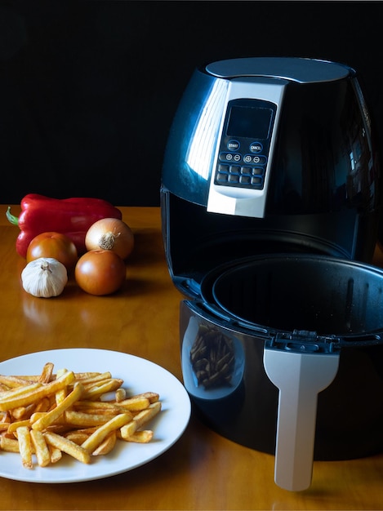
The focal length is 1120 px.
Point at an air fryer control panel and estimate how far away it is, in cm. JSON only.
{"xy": [245, 144], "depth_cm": 132.5}
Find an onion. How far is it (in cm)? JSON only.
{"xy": [110, 237], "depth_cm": 161.4}
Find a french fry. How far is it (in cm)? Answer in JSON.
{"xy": [86, 419], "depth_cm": 116.8}
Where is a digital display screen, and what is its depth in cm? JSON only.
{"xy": [249, 122], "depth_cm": 132.7}
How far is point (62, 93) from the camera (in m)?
2.01
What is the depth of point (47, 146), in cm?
204.6
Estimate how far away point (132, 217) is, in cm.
184.9
